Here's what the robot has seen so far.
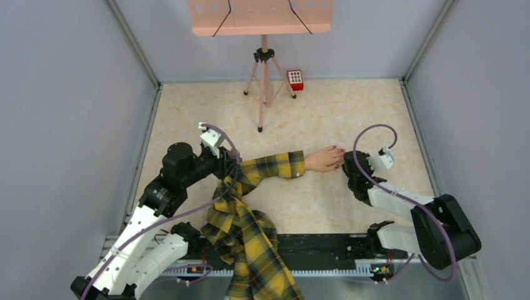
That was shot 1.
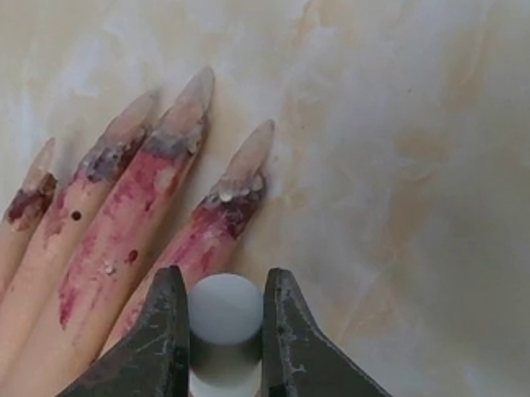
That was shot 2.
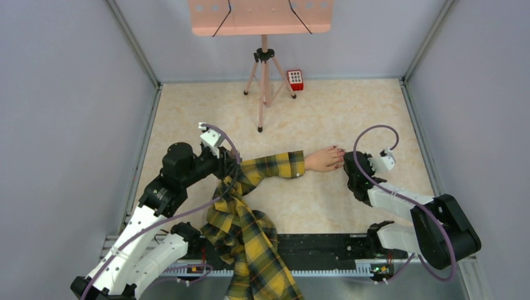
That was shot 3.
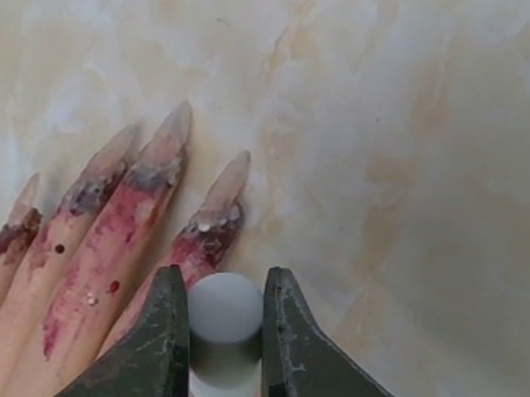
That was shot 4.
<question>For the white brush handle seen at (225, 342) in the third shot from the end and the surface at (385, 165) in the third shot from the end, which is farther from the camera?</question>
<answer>the surface at (385, 165) in the third shot from the end</answer>
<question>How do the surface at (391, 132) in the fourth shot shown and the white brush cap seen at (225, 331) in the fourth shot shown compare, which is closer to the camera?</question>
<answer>the white brush cap seen at (225, 331) in the fourth shot shown</answer>
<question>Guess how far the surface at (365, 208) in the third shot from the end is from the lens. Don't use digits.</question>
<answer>sixteen centimetres</answer>
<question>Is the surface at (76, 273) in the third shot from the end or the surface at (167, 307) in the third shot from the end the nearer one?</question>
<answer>the surface at (167, 307) in the third shot from the end</answer>
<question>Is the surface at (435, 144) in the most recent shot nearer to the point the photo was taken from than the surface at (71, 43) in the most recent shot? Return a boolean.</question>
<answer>true</answer>
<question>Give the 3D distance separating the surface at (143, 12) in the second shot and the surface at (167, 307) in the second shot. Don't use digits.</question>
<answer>eleven centimetres</answer>
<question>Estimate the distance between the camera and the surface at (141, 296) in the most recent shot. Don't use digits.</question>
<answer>eighteen centimetres</answer>
